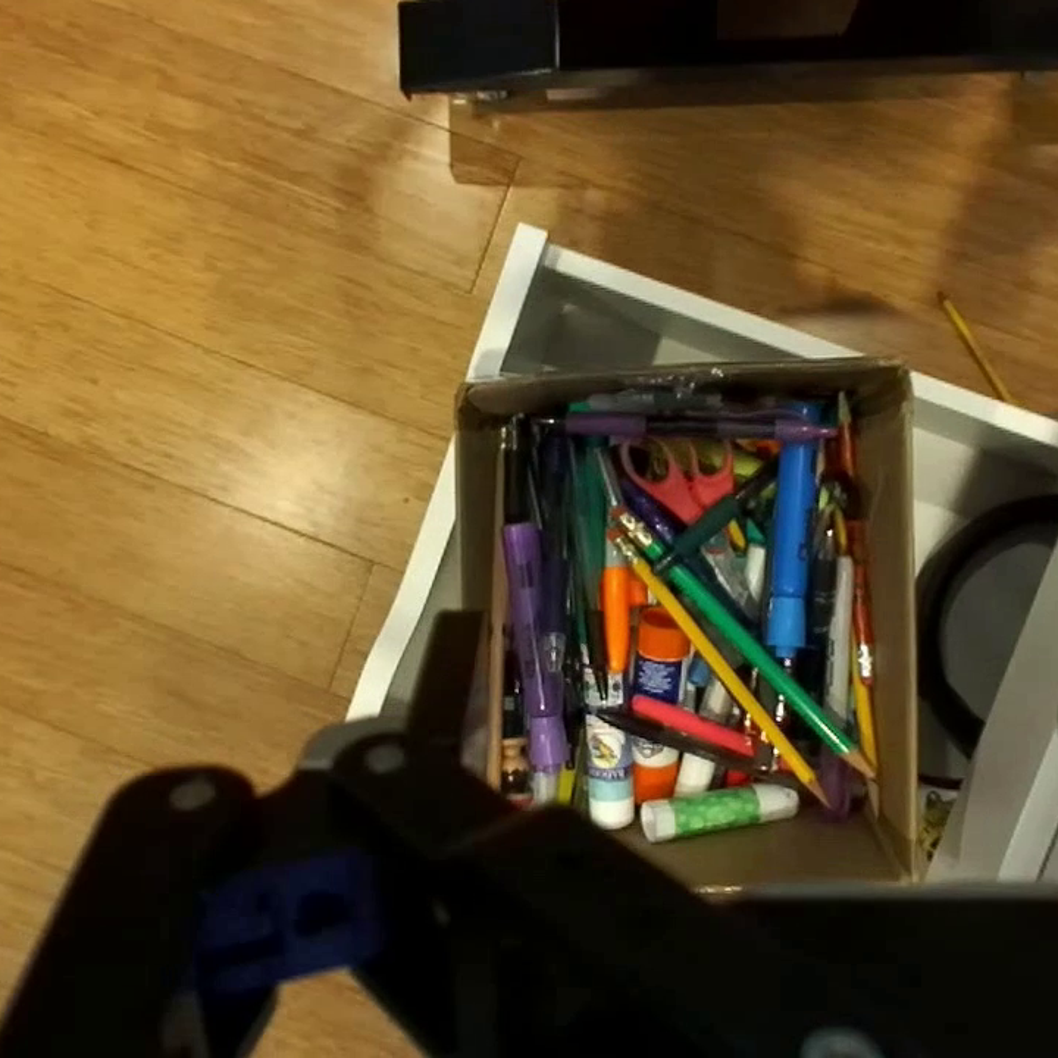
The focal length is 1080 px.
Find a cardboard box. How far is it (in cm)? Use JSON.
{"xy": [807, 850], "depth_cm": 50.8}
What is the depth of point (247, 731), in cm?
106.7
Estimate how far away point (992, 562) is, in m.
0.648
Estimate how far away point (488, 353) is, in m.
0.548
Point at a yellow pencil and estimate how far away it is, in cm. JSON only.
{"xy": [644, 570], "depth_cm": 50.9}
